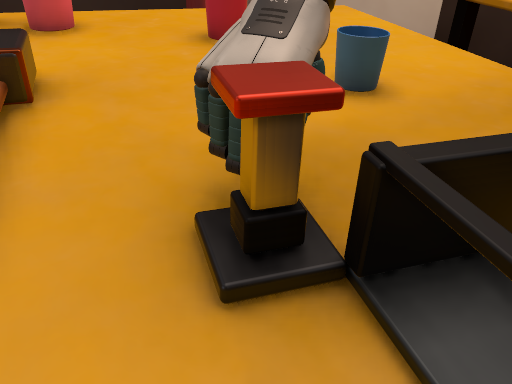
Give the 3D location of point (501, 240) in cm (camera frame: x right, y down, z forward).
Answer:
(9.2, 1.8, 17.0)

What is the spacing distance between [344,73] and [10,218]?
42.0 centimetres

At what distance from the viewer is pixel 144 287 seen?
0.883 ft

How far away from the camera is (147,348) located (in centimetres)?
23.2

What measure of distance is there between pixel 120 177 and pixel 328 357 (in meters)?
0.232

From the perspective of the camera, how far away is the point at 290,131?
243 millimetres

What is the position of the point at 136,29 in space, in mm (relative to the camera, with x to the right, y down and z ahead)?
(-224, -305, 847)

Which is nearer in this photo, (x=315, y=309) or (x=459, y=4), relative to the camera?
(x=315, y=309)

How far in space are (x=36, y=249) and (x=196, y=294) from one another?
0.378 ft

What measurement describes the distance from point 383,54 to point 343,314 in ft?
1.337

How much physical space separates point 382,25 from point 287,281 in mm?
837

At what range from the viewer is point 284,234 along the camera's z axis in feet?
0.895

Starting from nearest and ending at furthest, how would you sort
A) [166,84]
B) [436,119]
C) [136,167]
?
[136,167] → [436,119] → [166,84]

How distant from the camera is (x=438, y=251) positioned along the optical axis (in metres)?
0.276

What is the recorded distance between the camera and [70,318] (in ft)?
0.811

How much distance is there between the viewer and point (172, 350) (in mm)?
231

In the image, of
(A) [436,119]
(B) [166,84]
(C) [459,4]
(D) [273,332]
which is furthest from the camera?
(C) [459,4]

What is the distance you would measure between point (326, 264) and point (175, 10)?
90.6cm

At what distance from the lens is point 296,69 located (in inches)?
9.78

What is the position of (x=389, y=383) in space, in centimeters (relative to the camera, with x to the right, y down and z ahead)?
(6.5, 9.3, 21.9)

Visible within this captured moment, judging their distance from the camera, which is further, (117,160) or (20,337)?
(117,160)

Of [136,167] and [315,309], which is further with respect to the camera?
[136,167]

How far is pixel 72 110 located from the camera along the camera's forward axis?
50.0cm
